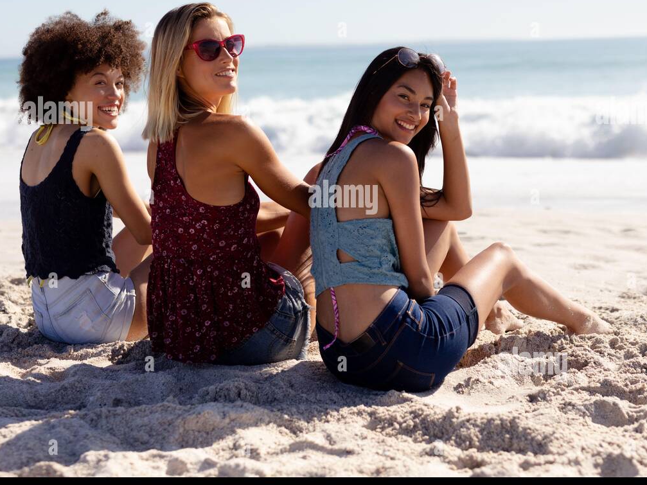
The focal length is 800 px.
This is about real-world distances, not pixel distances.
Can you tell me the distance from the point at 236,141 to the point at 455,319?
3.70 ft

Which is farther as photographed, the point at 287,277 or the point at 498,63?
the point at 498,63

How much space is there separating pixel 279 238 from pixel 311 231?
2.22 ft

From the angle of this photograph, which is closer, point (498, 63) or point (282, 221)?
point (282, 221)

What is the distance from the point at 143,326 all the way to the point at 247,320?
2.50ft

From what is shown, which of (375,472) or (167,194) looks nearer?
(375,472)

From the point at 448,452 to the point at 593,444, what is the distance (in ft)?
1.59

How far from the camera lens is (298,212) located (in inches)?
137

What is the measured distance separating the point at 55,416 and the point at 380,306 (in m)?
1.26

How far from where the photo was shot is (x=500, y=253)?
11.5 feet

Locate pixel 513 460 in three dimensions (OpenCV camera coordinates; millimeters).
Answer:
(612, 701, 2589)

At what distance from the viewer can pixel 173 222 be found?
133 inches

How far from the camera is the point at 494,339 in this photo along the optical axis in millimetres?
3850

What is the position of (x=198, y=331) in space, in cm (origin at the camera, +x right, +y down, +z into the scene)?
(-54, 38, 347)

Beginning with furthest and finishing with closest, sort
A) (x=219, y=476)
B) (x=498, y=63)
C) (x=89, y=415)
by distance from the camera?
(x=498, y=63) > (x=89, y=415) > (x=219, y=476)

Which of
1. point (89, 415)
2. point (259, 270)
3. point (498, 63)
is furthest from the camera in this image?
point (498, 63)

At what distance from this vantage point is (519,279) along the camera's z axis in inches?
141

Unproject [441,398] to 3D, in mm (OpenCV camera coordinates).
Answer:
(467, 620, 3197)

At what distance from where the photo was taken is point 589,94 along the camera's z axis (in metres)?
21.2

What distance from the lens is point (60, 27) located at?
3.95m

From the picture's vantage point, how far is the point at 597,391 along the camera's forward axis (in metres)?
3.16

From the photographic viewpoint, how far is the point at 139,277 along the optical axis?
3.91 meters

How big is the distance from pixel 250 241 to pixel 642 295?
8.52ft
